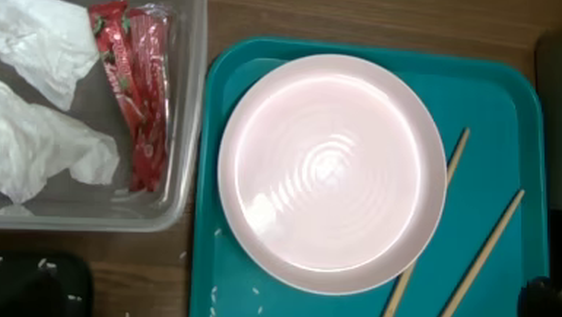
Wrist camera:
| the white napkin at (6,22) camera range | 31.9 cm |
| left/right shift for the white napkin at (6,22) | Left: 19.5 cm |
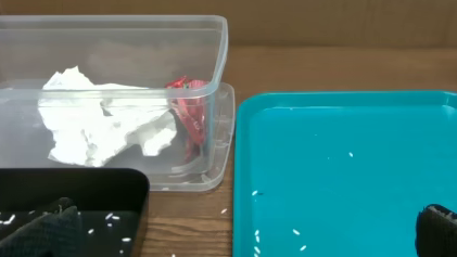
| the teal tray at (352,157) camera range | 35.9 cm |
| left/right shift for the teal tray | Right: 10.4 cm |
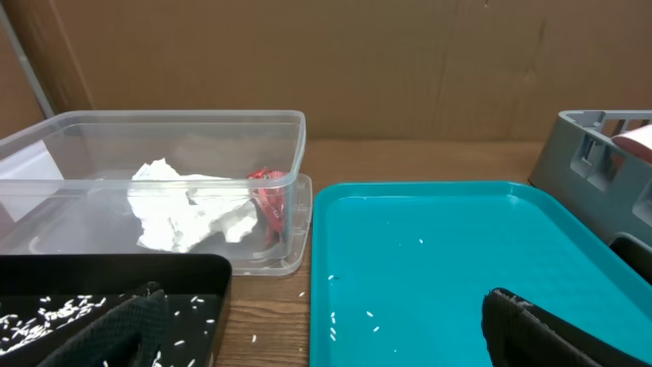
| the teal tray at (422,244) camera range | 36.0 cm |
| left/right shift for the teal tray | Right: 10.4 cm |
